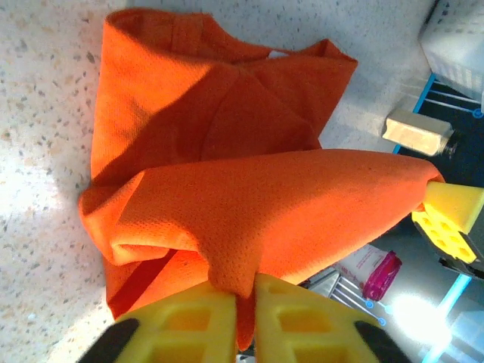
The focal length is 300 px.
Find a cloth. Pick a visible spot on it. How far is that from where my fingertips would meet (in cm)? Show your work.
Where the fingertips would meet: at (245, 289), depth ≈ 9.3 cm
Cloth: at (227, 151), depth ≈ 21.0 cm
Forward = object depth - fingertip depth = 21.0 - 9.3 = 11.7 cm
Right of the fingertips ≈ -1.2 cm
Down from the fingertips ≈ -5.5 cm
Distance = sqrt(forward^2 + right^2 + down^2) = sqrt(11.7^2 + (-1.2)^2 + (-5.5)^2) = 13.0 cm
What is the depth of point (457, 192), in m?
0.20
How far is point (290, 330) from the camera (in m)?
0.07
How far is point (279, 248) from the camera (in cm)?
10.4
